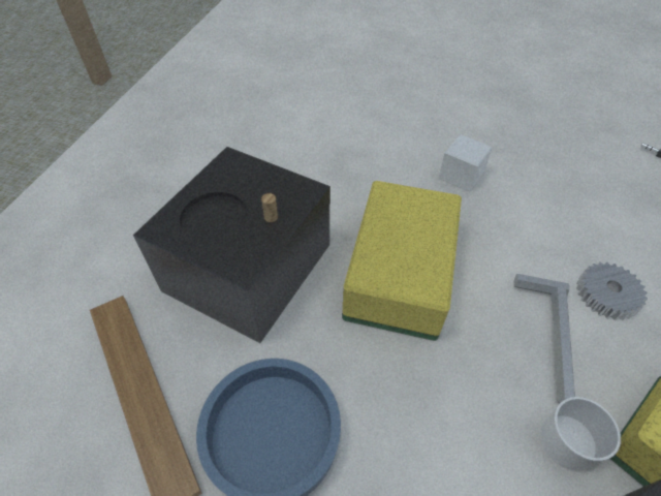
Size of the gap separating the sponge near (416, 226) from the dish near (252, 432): 43 mm
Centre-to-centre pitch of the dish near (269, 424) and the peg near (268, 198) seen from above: 105 mm
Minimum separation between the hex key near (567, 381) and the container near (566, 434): 5 mm
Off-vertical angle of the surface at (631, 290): 90°
